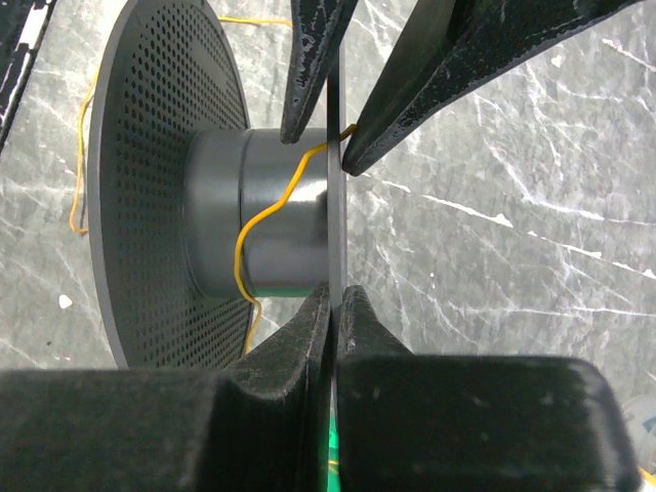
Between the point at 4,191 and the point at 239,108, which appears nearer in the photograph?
the point at 239,108

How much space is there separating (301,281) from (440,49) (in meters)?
0.120

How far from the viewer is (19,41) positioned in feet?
1.137

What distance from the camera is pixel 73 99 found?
0.355 metres

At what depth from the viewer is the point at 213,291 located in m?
0.191

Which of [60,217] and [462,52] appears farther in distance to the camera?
[60,217]

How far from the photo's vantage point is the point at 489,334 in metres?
0.427

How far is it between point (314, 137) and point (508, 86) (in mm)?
327

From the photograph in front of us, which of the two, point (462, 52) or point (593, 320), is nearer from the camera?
point (462, 52)

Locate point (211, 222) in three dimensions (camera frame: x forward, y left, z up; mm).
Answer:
(180, 46, 9)

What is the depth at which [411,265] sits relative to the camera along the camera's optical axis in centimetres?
41.1

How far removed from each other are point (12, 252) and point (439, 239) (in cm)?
34.9

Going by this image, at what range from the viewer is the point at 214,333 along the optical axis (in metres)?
0.203

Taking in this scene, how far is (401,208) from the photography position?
16.08 inches

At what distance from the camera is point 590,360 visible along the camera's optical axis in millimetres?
451

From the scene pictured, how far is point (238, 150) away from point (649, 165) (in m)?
0.485

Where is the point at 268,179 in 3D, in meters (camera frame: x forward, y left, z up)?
(0.180, 0.024, 0.026)

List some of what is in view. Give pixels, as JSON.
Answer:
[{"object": "yellowish cable", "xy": [268, 210]}]
